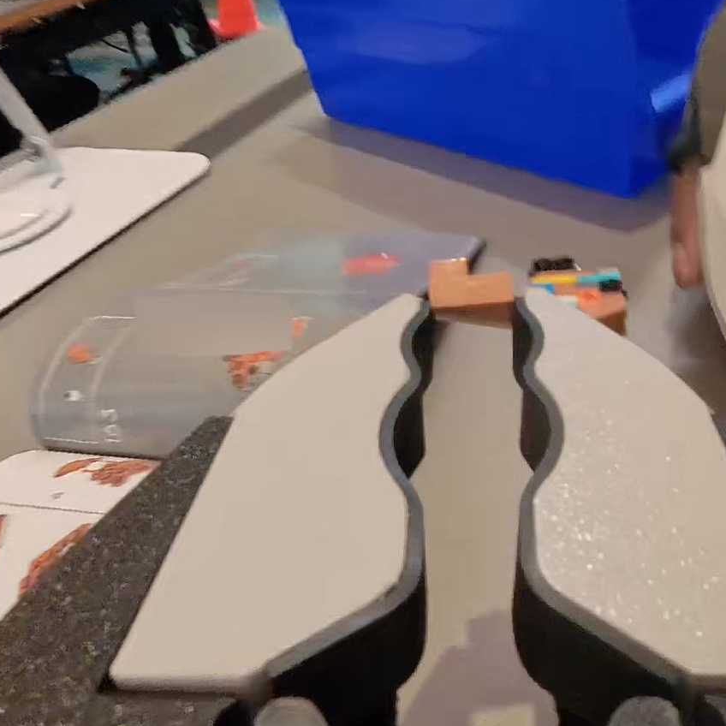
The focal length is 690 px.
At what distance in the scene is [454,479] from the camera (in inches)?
8.93

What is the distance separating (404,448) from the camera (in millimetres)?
101

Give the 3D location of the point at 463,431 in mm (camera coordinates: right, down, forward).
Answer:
(38, 24, 242)

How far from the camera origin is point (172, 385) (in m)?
0.246

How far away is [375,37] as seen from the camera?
1.365 ft

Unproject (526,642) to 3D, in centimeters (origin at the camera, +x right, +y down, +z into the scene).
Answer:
(1.8, 3.0, 7.4)

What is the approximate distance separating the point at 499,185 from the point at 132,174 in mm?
255

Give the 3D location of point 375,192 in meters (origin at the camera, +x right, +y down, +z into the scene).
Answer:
(0.011, -0.101, 0.408)

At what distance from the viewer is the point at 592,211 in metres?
0.339

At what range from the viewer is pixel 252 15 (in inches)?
114.98

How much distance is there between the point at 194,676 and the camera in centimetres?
6.7

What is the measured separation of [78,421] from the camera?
10.27 inches

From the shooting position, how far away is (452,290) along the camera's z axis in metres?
0.131
